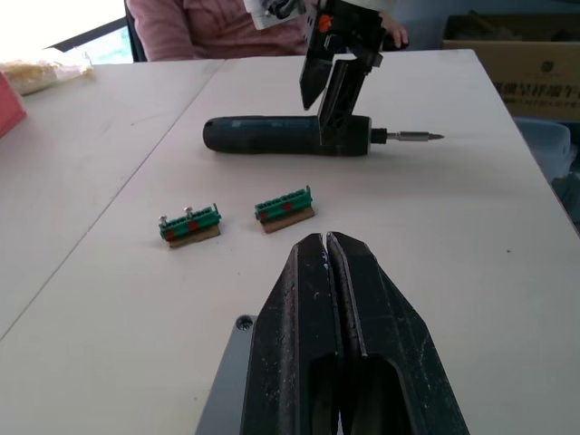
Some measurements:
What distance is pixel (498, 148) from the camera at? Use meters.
Approximately 0.353 m

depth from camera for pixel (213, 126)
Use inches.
Approximately 14.6 in

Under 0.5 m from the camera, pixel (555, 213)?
Yes

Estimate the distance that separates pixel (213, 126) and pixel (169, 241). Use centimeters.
Approximately 14.2 cm

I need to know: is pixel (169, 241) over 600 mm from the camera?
No

